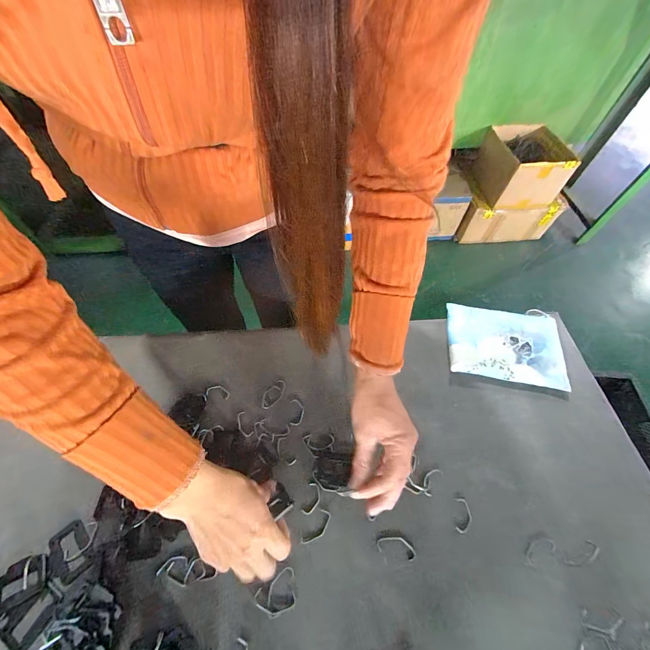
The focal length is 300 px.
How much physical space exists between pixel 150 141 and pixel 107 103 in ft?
0.088

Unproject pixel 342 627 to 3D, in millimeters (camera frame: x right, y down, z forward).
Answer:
(18, 304, 302)

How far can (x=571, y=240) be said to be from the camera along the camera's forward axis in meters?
1.535

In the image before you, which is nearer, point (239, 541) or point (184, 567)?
point (239, 541)

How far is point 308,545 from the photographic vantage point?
0.332 meters

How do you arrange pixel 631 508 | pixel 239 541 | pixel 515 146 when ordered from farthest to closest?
1. pixel 515 146
2. pixel 631 508
3. pixel 239 541

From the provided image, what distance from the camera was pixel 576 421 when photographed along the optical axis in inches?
16.74

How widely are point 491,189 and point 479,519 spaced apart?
4.407ft

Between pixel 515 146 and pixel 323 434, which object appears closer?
pixel 323 434

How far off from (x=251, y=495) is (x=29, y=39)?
0.333 m

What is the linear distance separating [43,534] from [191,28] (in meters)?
0.485

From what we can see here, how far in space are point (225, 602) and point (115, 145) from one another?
1.446 feet

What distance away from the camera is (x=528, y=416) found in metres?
0.430

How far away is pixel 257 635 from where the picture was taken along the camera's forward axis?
0.971 ft

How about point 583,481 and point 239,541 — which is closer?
point 239,541

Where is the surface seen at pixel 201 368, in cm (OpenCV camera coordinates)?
(-18.0, 6.3, 43.7)

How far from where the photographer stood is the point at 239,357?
0.444 metres

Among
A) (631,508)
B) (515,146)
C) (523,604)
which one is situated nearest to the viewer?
(523,604)

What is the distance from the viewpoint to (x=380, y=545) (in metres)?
0.335

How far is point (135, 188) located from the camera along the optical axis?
31.0 centimetres

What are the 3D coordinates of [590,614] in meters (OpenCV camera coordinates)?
(0.276, 0.302, 0.312)

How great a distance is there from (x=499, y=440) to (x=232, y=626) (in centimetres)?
37.3

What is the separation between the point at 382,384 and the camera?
0.309m
